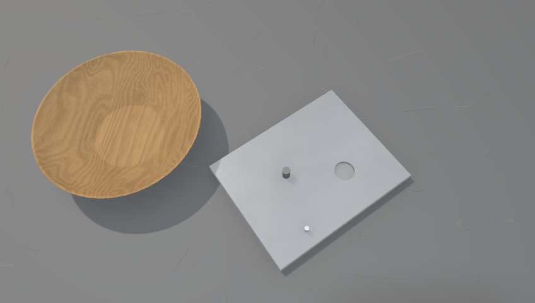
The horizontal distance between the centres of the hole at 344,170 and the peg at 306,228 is 7cm.
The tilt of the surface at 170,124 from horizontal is 35 degrees.
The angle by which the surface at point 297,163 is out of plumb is 90 degrees.
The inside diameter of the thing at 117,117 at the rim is 16cm.
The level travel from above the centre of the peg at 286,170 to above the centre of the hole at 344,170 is 6cm.
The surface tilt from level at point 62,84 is 49 degrees.
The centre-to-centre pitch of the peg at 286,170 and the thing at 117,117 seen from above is 17cm.
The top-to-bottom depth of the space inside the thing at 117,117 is 4cm.
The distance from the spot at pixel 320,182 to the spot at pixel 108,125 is 23cm.
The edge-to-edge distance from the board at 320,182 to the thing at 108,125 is 3cm.
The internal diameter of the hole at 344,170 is 2cm.
